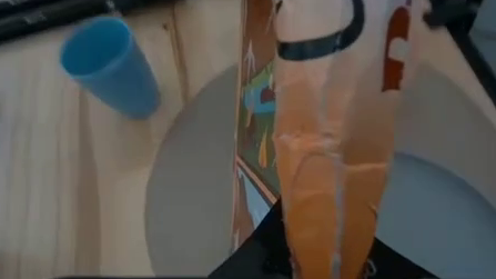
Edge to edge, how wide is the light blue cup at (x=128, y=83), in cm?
It measures about 6.9 cm.
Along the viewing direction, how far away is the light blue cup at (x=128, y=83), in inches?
About 14.9 in from the camera.
